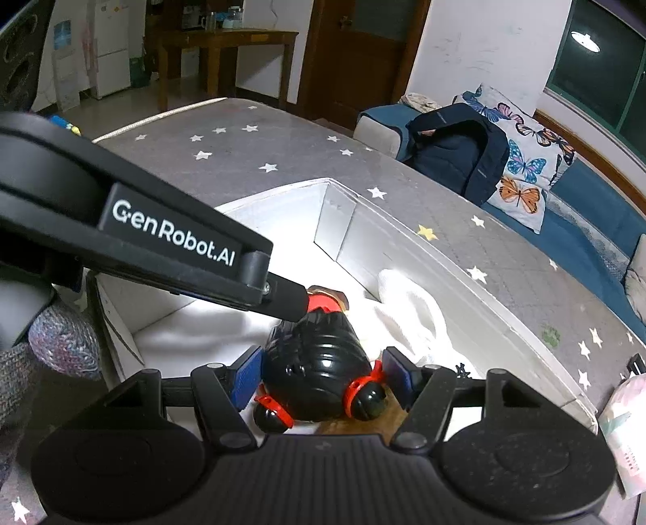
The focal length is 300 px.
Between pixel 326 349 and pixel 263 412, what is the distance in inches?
1.51

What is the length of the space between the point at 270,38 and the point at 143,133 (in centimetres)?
193.0

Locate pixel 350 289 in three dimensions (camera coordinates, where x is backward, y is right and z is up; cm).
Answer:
(-24.3, 2.2, -0.8)

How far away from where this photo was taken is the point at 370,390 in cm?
11.1

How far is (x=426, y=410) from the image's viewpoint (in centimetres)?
6.8

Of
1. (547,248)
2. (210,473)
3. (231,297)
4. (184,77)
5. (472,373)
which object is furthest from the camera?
(184,77)

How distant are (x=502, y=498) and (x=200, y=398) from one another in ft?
0.244

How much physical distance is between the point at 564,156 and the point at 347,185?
1384mm

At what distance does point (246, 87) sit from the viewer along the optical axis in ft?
7.500

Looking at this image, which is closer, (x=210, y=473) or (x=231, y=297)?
(x=210, y=473)

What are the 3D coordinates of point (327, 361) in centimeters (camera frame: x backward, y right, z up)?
(-11.4, 0.2, -3.1)

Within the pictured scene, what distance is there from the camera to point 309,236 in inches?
9.52

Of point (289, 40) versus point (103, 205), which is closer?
point (103, 205)

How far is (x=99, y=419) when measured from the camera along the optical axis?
0.168ft

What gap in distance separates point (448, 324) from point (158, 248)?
0.182m

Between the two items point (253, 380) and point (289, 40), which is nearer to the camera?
point (253, 380)

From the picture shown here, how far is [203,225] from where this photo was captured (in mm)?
91

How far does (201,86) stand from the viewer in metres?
2.674

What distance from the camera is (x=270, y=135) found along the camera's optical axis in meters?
0.426

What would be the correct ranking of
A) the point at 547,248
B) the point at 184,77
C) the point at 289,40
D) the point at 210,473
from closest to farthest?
the point at 210,473, the point at 547,248, the point at 289,40, the point at 184,77

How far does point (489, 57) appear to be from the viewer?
3.736ft

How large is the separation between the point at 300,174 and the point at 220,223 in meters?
0.289

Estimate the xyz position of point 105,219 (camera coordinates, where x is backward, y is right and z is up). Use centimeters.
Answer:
(-6.3, -5.7, 1.6)
